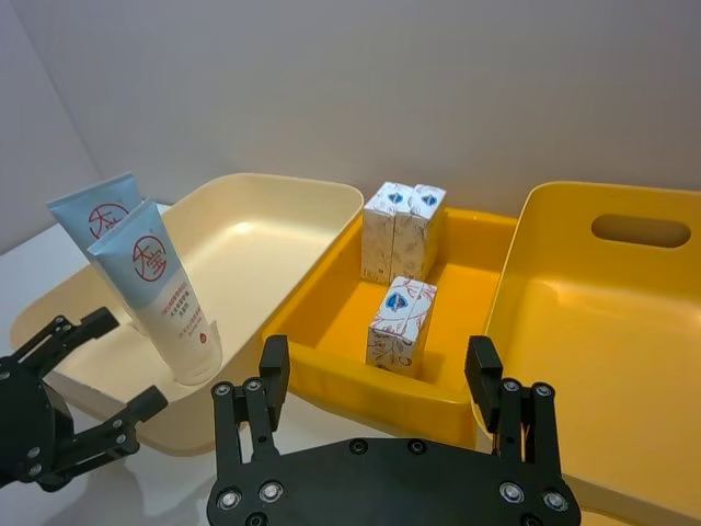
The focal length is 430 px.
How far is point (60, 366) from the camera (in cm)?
45.7
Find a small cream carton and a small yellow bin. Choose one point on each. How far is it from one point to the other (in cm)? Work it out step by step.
Small cream carton: at (398, 331), depth ≈ 30.1 cm
Small yellow bin: at (595, 317), depth ≈ 42.2 cm
Gap in the image plane ≈ 20.8 cm
Depth gap = 42.2 − 30.1 = 12.1 cm
Total distance = √(gap in the image plane² + depth gap²) = √(20.8² + 12.1²) = 24.1 cm
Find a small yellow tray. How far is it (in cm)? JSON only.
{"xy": [324, 318], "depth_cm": 43.8}
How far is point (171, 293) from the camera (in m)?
0.369
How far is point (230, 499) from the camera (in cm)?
11.0
